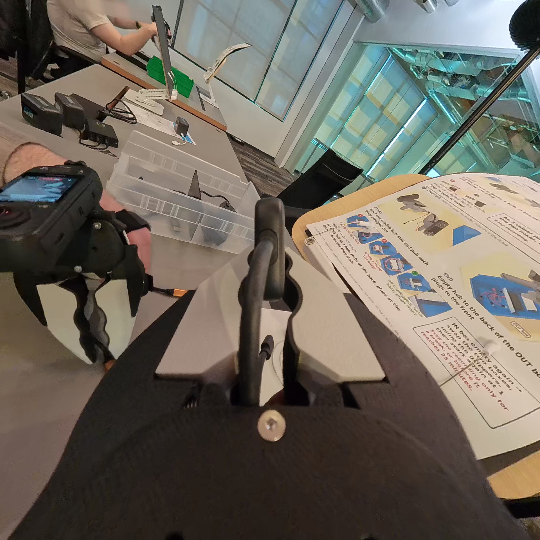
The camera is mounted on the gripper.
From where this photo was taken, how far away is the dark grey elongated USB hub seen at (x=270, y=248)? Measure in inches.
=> approx. 3 in
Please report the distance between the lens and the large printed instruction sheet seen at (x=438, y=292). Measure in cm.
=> approx. 24 cm
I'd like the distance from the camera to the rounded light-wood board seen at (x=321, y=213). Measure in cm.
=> approx. 35 cm
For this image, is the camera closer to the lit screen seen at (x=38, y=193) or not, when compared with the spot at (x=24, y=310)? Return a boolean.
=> true
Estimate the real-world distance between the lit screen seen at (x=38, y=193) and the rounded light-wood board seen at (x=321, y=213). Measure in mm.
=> approx. 312 mm
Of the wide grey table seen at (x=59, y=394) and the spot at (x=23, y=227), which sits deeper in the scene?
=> the wide grey table seen at (x=59, y=394)
